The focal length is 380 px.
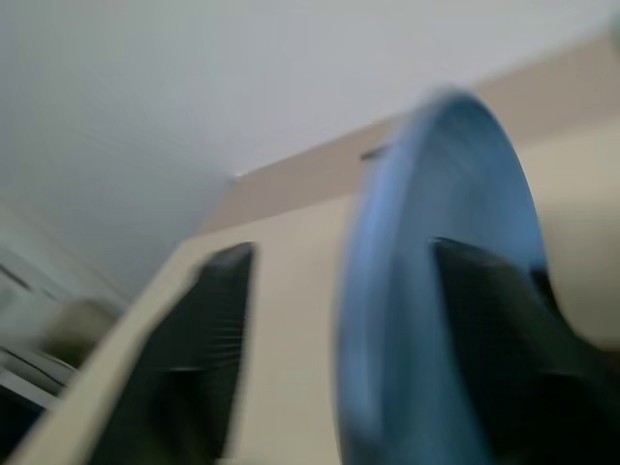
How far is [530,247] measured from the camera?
201mm

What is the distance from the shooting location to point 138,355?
0.218ft

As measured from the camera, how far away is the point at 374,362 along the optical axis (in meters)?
0.080

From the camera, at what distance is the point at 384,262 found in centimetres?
8.9

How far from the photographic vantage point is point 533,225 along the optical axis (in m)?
0.200

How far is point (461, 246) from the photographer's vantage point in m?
0.089

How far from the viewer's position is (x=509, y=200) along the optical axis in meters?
0.183

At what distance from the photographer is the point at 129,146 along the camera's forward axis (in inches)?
33.71

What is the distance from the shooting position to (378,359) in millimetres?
81
